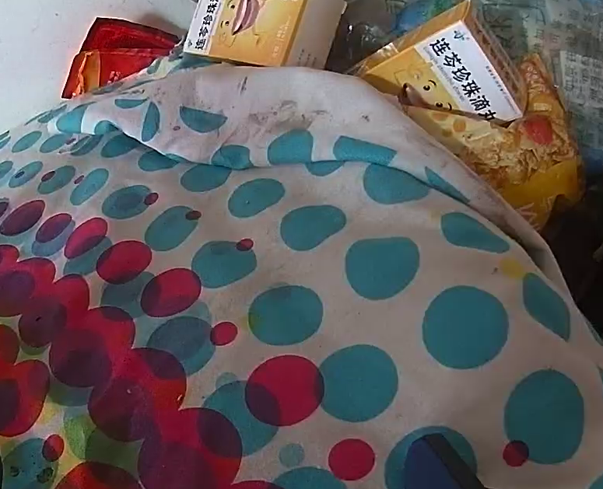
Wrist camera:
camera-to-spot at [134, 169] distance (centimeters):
23
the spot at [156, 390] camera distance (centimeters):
14
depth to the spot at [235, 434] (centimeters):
13
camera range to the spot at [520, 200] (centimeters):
18
